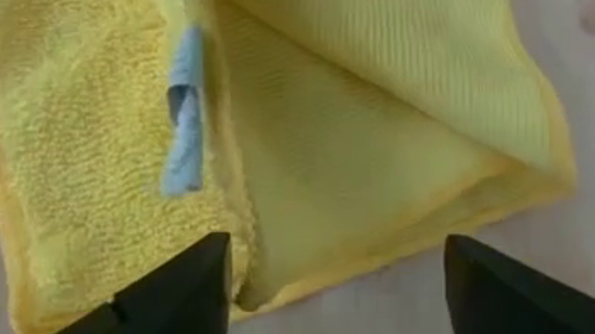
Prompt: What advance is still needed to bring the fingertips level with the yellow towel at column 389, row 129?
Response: about 0.06 m

